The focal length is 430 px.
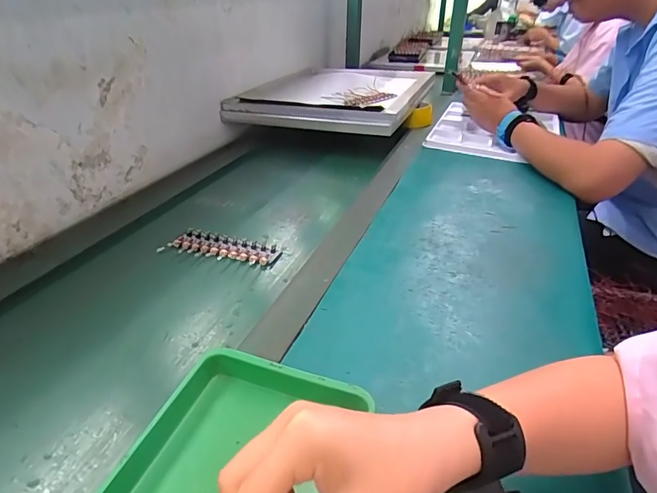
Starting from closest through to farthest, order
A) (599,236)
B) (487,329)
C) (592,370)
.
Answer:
1. (592,370)
2. (487,329)
3. (599,236)

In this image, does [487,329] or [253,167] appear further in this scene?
[253,167]

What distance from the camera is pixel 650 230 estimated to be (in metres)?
0.873

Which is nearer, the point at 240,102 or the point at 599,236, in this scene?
the point at 599,236

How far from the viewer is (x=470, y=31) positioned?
2323mm

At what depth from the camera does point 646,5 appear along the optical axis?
0.725 metres

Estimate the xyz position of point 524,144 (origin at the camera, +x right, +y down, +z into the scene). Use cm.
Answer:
(38.7, -20.2, 85.0)

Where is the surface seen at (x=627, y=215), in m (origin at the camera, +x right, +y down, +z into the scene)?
(0.615, -0.065, 0.883)

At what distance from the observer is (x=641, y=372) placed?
277 mm

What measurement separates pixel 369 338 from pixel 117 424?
24.9 cm

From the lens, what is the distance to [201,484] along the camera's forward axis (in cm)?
31.5

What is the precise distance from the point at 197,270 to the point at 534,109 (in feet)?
3.022

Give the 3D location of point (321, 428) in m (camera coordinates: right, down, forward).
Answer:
(-0.003, 0.084, 0.199)

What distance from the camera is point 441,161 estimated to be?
0.912 meters

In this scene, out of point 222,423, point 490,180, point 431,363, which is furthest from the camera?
point 490,180

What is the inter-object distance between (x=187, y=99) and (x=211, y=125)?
3.32 inches

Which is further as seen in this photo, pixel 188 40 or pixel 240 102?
pixel 240 102

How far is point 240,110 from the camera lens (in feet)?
3.340

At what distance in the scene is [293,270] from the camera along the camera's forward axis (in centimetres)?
57.3

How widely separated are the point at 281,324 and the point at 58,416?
8.74 inches

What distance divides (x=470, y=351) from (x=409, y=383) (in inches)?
3.26

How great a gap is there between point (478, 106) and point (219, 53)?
0.614m

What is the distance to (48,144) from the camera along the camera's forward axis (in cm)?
64.9
